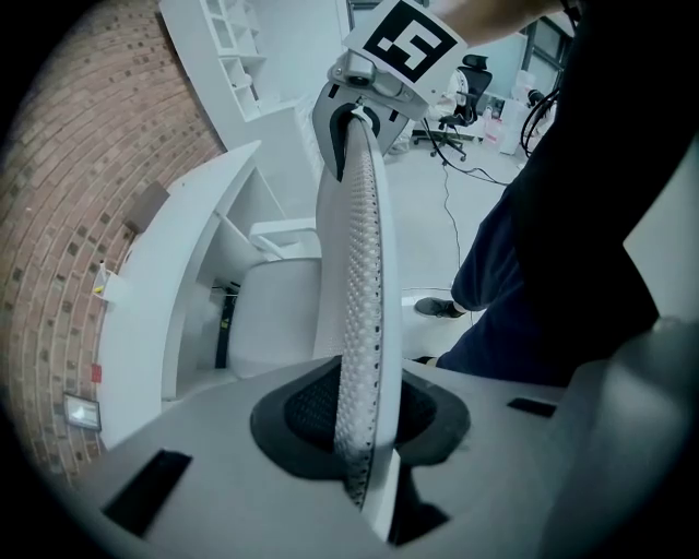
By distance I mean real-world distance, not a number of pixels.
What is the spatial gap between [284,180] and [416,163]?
1335 millimetres

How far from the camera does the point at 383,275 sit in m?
0.087

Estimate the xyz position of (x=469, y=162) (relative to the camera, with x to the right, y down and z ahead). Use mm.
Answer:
(1352, -1338, 1457)

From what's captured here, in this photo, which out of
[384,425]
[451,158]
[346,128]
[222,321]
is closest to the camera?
[384,425]

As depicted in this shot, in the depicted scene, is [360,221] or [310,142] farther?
[310,142]

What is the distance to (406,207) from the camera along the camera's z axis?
1.203 m

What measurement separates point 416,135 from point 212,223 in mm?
2547

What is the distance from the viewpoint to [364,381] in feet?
0.224

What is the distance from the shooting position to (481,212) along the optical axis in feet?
3.676

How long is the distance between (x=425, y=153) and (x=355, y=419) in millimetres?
2291

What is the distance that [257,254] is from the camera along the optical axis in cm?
60.6

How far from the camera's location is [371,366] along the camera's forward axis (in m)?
0.070

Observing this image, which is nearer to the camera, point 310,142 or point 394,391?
point 394,391

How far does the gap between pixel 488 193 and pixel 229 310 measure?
2.335 metres

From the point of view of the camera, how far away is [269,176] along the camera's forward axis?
1.145m

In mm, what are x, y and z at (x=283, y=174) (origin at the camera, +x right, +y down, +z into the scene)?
(-563, -830, 1152)

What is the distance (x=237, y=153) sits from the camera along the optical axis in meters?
0.474
